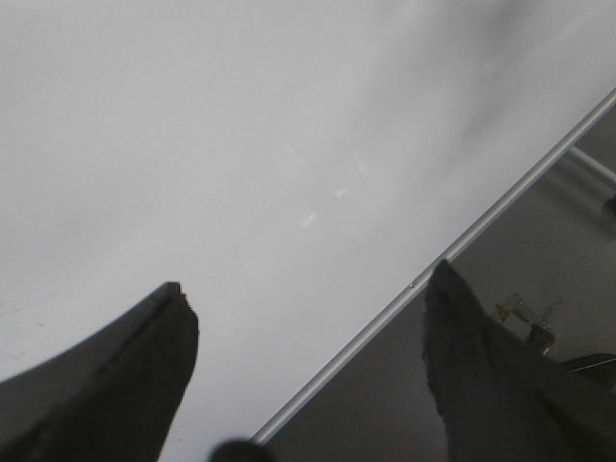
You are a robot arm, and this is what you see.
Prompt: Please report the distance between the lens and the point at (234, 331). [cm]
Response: About 38.9 cm.

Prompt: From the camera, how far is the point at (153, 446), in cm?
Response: About 9.5 cm.

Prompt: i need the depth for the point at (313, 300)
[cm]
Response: About 42.0 cm.

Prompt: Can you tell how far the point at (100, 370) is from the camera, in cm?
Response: About 7.6 cm.

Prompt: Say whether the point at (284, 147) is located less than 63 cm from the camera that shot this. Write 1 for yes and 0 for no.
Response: 1

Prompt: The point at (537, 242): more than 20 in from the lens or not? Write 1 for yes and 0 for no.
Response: 1

